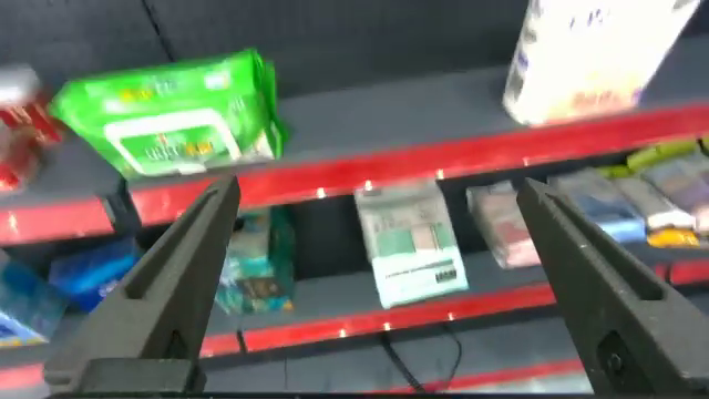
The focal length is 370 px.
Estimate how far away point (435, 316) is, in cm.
75.6
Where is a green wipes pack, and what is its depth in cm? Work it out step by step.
Position in the image: (173, 112)
Endpoints: (80, 135), (275, 102)
Size in the image = √((275 − 80)² + (135 − 102)²) = 198 px
True size ≈ 21.1 cm
Depth = focal length × true size ÷ size in the image = 370 × 21.1 ÷ 198 = 39.4 cm
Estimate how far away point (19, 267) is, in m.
0.777
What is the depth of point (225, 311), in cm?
81.4
